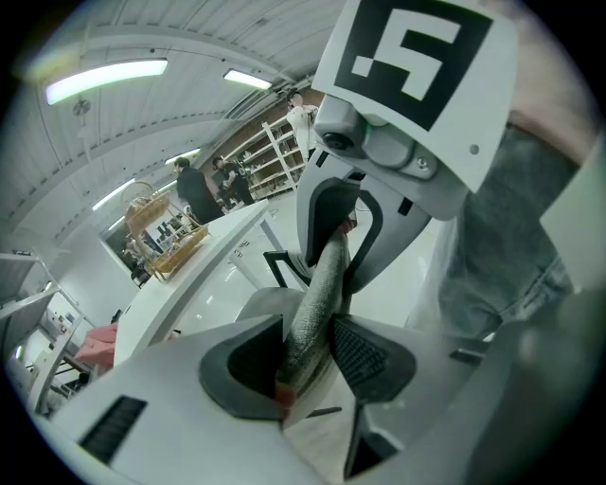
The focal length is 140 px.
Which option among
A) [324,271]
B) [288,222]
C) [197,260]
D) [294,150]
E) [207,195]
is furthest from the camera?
[294,150]

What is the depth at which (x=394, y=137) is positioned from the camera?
60 mm

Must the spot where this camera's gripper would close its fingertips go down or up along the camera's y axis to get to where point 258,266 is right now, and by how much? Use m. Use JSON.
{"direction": "down", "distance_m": 0.230}

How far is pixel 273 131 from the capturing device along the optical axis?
333.5cm

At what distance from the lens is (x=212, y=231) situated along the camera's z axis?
0.580 metres

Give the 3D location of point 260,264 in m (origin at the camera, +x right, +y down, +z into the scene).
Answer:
(-0.530, 0.259, 1.683)

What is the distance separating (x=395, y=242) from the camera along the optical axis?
87mm

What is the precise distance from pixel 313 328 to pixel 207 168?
22.012 feet

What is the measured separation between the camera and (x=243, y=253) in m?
2.112

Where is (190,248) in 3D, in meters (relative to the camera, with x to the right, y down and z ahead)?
(-0.377, 0.017, 0.401)

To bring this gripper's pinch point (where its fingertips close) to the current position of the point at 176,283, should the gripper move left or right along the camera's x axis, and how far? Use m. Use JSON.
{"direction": "left", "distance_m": 0.356}

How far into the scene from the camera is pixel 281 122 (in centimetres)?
309.6

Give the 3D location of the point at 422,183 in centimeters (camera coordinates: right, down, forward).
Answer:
(6.8, -3.5, 6.5)

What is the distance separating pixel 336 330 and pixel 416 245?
4.371 feet

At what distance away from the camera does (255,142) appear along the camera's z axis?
12.143ft

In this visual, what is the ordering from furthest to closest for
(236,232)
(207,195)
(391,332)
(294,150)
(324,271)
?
1. (294,150)
2. (207,195)
3. (236,232)
4. (324,271)
5. (391,332)

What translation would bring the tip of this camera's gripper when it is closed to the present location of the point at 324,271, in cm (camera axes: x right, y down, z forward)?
(1.0, -2.8, 1.5)

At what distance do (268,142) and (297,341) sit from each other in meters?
4.667

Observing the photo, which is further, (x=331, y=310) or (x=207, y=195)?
(x=207, y=195)

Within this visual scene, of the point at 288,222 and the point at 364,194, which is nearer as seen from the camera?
the point at 364,194

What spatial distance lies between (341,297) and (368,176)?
10.2 centimetres

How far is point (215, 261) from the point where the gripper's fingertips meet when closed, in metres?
0.406

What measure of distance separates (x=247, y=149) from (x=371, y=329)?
528.8cm

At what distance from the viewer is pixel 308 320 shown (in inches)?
3.94

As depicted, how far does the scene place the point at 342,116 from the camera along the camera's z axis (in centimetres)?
6.1

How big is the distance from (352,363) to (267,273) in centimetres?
152.0

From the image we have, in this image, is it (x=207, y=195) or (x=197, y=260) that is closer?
(x=197, y=260)
